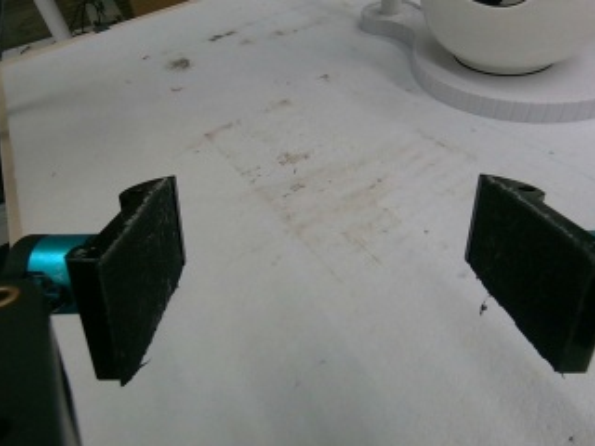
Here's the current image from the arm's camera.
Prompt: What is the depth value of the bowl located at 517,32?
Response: About 252 millimetres.

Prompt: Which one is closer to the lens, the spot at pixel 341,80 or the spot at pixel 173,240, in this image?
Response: the spot at pixel 173,240

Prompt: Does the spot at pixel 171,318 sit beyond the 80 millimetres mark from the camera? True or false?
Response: true

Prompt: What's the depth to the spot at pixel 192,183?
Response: It's about 270 millimetres away.

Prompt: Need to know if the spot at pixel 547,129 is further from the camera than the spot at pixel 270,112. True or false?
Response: false

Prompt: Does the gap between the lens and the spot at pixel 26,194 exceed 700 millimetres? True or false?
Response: false

